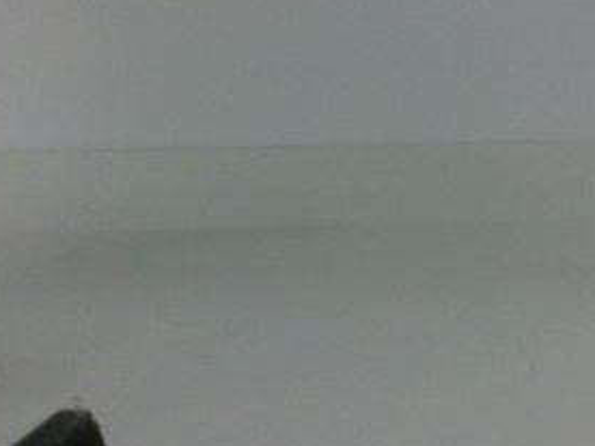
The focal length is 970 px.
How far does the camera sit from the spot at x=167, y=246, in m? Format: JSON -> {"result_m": 0.543}
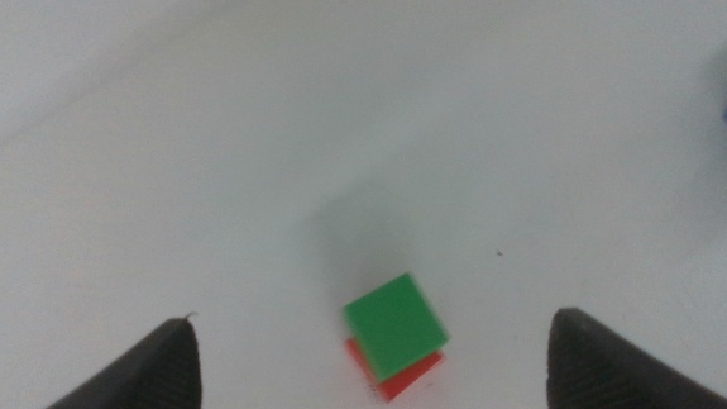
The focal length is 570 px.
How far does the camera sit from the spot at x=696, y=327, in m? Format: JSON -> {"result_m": 0.456}
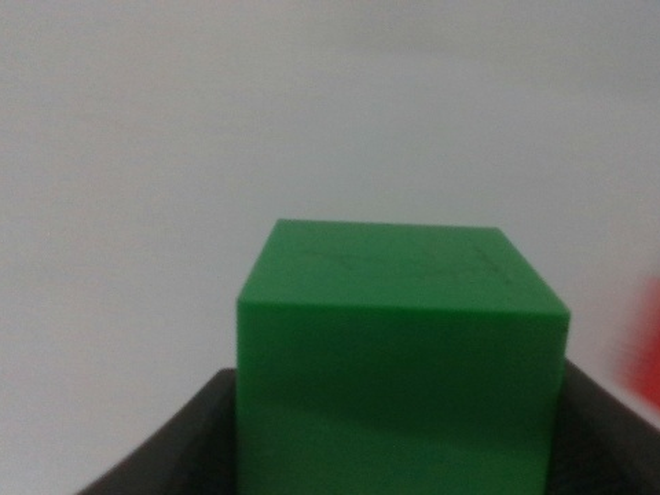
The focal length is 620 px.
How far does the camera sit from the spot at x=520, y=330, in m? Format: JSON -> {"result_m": 0.096}
